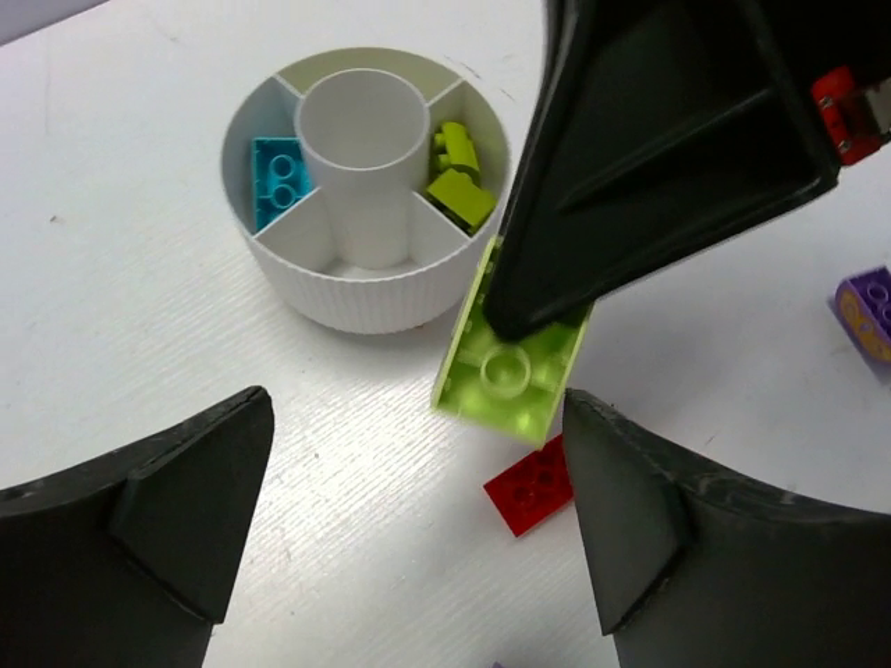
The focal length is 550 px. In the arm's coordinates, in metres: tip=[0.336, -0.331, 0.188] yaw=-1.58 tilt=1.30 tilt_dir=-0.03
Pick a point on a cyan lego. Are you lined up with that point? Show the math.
Cyan lego: at (279, 174)
Spot straight below the gripper: (408, 493)
Offset right in the picture ≈ -0.078 m
Offset up in the picture ≈ 0.165 m
Picture right, in the arm's axes = (cos(yaw), sin(yaw)) = (cos(-1.58), sin(-1.58)) = (-0.009, -1.000)
Picture up, in the arm's axes = (-sin(yaw), cos(yaw)) = (1.000, -0.009)
Move = offset right · picture right + offset up · picture up = -0.078 · (-0.009, -1.000) + 0.165 · (1.000, -0.009) = (0.166, 0.077) m
Goal = tip + move = (0.336, -0.331) + (0.166, 0.077) = (0.502, -0.254) m
Length of the move = √(0.166² + 0.077²) = 0.183 m
Lined up (within 0.02 m)? 0.183 ≥ 0.02, so no
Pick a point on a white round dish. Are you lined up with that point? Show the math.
White round dish: at (365, 285)
Spot straight below the gripper: (408, 493)
Offset right in the picture ≈ -0.023 m
Offset up in the picture ≈ 0.081 m
Picture right, in the arm's axes = (cos(yaw), sin(yaw)) = (cos(-1.58), sin(-1.58)) = (-0.009, -1.000)
Picture up, in the arm's axes = (-sin(yaw), cos(yaw)) = (1.000, -0.009)
Move = offset right · picture right + offset up · picture up = -0.023 · (-0.009, -1.000) + 0.081 · (1.000, -0.009) = (0.081, 0.022) m
Goal = tip + move = (0.336, -0.331) + (0.081, 0.022) = (0.417, -0.309) m
Length of the move = √(0.081² + 0.022²) = 0.084 m
Lined up (within 0.02 m)? 0.084 ≥ 0.02, so no
